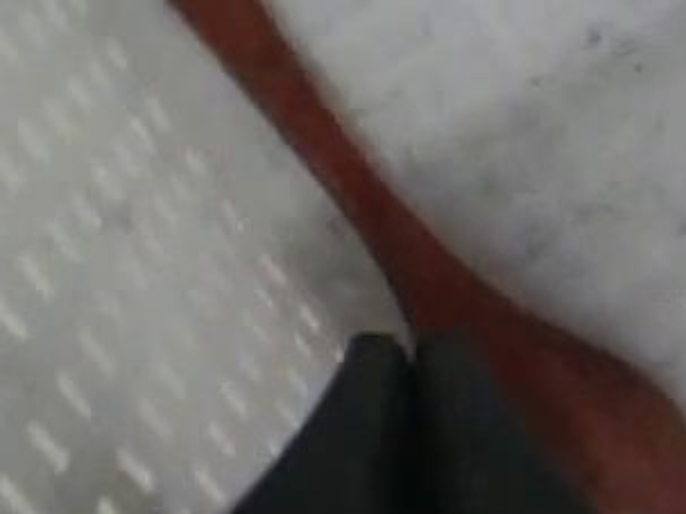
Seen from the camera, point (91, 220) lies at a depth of 5.1 inches.
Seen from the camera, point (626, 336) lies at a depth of 7.0 inches.
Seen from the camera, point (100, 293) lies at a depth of 4.9 inches.
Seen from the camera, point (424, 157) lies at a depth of 6.5 inches.
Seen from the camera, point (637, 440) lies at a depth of 7.1 inches.
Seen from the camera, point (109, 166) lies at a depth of 5.5 inches.
